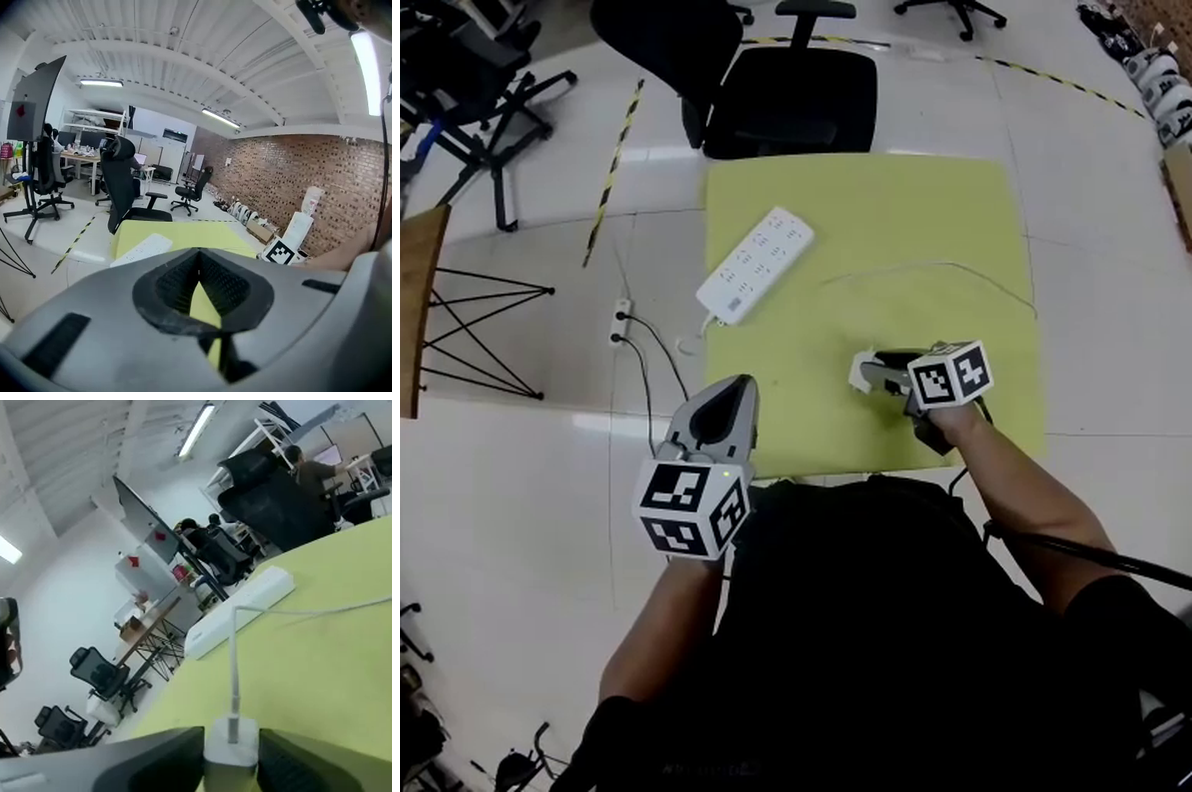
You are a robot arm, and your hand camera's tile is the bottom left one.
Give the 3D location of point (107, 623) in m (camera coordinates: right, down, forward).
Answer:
(-1.444, 0.400, 2.943)

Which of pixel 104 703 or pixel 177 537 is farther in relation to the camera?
pixel 104 703

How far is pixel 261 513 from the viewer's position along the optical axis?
77.2 cm

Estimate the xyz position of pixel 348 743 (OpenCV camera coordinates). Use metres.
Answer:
(0.094, 0.091, 0.066)

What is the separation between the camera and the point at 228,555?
1.916 metres

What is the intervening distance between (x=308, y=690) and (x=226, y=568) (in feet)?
6.336

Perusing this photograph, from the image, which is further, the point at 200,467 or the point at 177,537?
the point at 200,467

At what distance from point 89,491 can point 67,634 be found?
2292 millimetres

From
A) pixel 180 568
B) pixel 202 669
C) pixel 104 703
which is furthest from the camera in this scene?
pixel 180 568

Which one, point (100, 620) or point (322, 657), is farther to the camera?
point (100, 620)

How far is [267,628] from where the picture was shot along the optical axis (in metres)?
0.237

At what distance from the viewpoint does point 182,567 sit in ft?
9.509

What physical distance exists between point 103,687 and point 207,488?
425.6 cm

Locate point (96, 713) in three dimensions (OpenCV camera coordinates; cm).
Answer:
(-143.5, 150.6, 211.9)

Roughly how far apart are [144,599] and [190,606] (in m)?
0.914

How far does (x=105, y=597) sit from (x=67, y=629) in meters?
0.769

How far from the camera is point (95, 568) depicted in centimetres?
298.1

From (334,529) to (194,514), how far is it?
127.79 inches

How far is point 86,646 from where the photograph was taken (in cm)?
274.0

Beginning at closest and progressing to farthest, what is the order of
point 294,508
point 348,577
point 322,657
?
point 322,657 < point 348,577 < point 294,508

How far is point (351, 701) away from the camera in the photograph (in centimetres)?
8.7

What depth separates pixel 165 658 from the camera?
2719 millimetres

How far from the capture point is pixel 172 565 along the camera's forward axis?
3.217m
